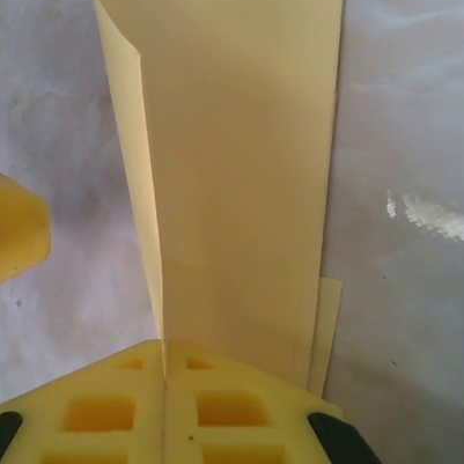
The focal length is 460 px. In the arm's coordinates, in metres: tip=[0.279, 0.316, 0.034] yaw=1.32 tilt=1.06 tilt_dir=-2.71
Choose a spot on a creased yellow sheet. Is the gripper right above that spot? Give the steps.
Creased yellow sheet: at (223, 32)
Going straight down, the gripper lands at: (240, 358)
Error right in the picture ~ 0.006 m (measured in the arm's xy plane; from this camera angle, the point appears left of the landing spot)
Error up in the picture ~ 0.083 m
Picture right, in the arm's axes = (cos(yaw), sin(yaw)) = (cos(1.32), sin(1.32)) = (0.248, 0.969)
Picture up, in the arm's axes = (-sin(yaw), cos(yaw)) = (-0.969, 0.248)
Move = error right * picture right + error up * picture up = 0.006 * (0.248, 0.969) + 0.083 * (-0.969, 0.248) = (-0.079, 0.026) m
New position = tip + move = (0.279, 0.316) + (-0.079, 0.026) = (0.200, 0.342) m
Distance to move = sqrt((-0.079)**2 + 0.026**2) = 0.083 m
Lined up (within 0.02 m)? 0.083 >= 0.02, so no
